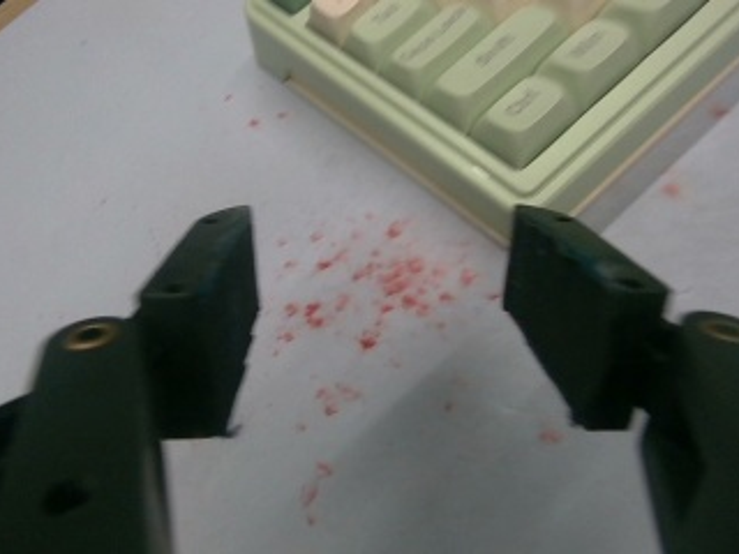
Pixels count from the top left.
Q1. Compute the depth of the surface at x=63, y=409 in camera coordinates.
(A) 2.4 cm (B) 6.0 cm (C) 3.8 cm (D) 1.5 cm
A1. (B)

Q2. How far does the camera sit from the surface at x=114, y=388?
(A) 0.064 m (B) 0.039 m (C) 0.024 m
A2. (A)

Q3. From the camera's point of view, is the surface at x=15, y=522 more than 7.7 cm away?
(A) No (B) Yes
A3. (A)

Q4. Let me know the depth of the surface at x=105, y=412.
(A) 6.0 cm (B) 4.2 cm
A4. (A)

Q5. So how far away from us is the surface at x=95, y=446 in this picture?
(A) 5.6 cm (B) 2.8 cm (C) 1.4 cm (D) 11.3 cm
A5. (A)

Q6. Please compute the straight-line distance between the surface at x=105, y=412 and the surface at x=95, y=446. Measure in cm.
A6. 0.6 cm

